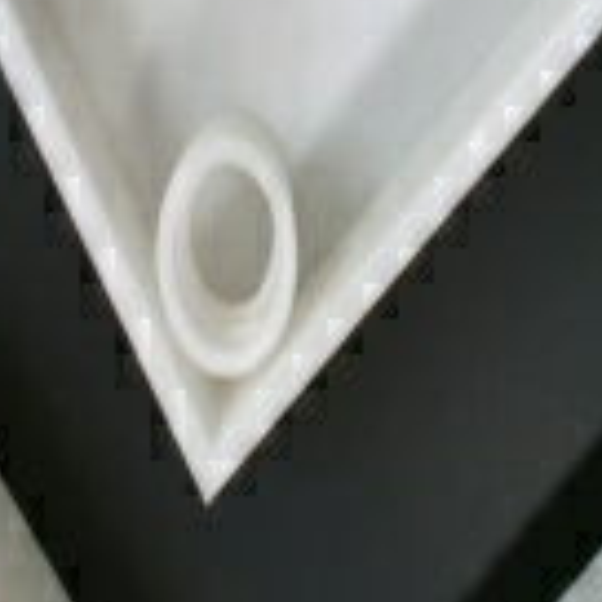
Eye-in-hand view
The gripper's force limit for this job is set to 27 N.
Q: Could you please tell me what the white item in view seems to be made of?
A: It seems to be made of smooth white plastic.
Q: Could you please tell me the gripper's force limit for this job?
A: 27 N
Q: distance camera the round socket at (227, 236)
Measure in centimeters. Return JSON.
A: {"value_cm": 19}
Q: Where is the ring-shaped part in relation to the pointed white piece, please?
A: Inside its pointed corner
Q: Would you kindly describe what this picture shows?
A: A close view shows the pointed corner of a white, raised-edged piece with a round, hollow white part inside it, against a dark surface.
